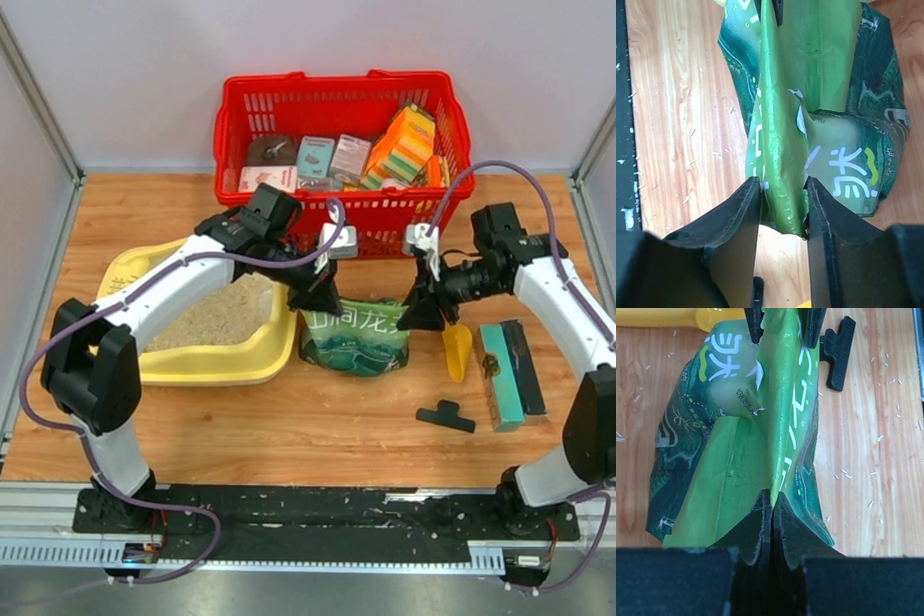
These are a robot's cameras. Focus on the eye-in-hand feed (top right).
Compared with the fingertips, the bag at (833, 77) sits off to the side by 4 centimeters right.
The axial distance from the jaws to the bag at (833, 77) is 6 centimeters.
